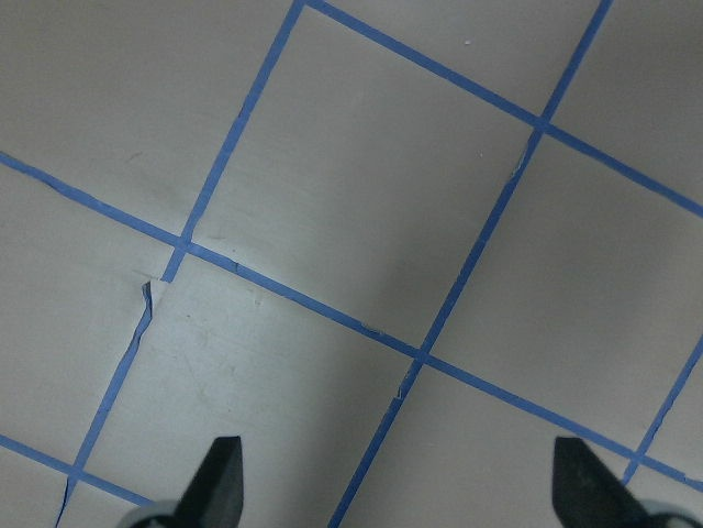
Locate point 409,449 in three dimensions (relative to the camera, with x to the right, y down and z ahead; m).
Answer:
(0.050, 0.177, 0.483)

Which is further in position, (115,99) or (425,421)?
(425,421)

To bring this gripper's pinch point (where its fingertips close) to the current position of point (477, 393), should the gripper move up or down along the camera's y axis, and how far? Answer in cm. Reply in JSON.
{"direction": "down", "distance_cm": 6.4}

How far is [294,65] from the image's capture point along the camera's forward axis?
44.1 cm

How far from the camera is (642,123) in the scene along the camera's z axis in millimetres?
459

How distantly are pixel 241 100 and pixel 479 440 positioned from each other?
15.04 inches

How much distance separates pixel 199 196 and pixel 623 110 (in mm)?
388

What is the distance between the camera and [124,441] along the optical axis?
47.1cm

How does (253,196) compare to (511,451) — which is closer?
(253,196)

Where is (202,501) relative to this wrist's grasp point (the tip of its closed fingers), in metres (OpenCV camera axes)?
(-0.046, -0.006, -0.049)

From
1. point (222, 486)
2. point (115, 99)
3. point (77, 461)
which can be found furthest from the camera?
point (77, 461)

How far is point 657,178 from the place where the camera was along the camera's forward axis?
46.5cm

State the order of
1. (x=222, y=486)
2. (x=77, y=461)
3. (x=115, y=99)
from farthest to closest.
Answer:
1. (x=77, y=461)
2. (x=115, y=99)
3. (x=222, y=486)

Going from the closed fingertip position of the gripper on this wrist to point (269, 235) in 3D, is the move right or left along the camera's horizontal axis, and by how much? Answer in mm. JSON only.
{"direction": "left", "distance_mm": 90}

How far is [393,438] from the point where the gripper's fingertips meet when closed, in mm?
339

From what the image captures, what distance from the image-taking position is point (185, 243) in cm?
45.4

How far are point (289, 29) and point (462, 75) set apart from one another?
0.156 metres

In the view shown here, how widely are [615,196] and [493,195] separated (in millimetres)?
114

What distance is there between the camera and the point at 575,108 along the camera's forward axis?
455mm

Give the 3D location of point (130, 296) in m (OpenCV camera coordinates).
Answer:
(-0.204, 0.030, 0.457)

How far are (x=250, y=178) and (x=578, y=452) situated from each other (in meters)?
0.373

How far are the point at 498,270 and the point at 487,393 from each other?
11.7cm

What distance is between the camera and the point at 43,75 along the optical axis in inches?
17.07

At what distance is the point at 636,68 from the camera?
17.87 inches

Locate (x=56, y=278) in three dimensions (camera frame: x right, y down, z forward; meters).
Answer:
(-0.268, 0.014, 0.453)

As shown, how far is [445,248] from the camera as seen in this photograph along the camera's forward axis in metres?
0.464
